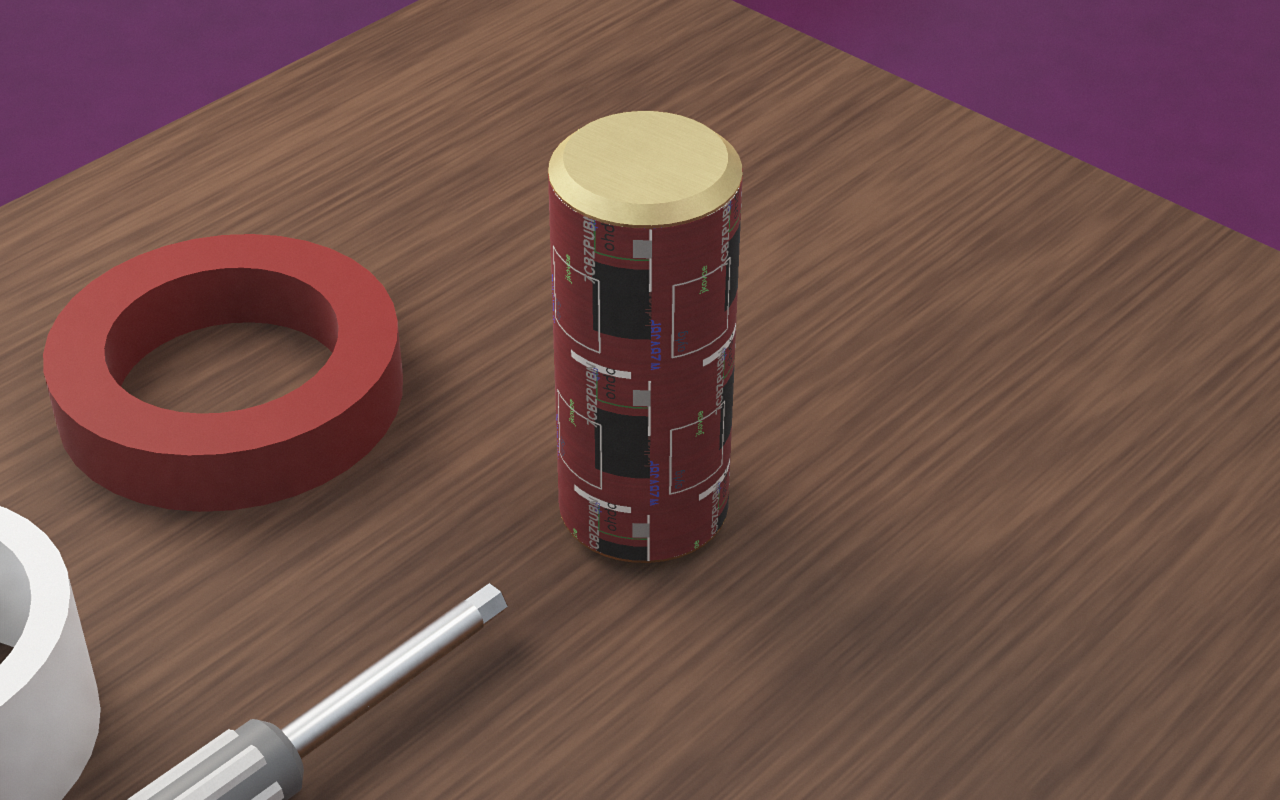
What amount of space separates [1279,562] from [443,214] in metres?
0.325

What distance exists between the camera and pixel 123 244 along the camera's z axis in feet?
2.447

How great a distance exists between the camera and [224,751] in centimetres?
53.5

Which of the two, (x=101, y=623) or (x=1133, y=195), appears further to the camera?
(x=1133, y=195)

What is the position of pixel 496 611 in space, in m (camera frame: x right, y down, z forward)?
(-0.042, 0.061, 0.589)

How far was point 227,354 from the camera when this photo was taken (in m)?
0.698

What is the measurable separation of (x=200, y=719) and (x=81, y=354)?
0.147 m

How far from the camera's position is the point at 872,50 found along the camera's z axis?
2415 mm

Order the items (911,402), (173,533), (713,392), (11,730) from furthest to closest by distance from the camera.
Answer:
1. (911,402)
2. (173,533)
3. (713,392)
4. (11,730)

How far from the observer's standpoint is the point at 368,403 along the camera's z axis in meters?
0.649

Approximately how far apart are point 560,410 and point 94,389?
15.8 cm

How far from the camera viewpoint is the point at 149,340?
0.696 m

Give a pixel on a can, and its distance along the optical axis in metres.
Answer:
(644, 331), 0.558 metres

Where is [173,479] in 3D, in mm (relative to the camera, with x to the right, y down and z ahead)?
(-145, 25, 631)

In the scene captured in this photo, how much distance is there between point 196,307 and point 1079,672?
1.058ft

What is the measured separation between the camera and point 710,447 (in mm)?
597

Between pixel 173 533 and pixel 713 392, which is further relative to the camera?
pixel 173 533

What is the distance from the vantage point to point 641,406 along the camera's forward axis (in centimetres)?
57.6
